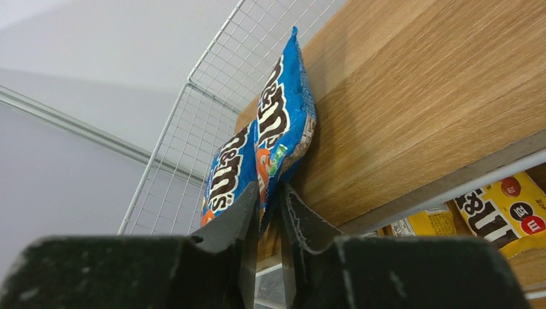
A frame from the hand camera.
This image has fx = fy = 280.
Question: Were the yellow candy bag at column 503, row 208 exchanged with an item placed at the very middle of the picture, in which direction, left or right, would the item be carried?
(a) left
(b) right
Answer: b

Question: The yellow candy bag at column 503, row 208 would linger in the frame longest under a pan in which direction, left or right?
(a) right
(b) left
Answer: a

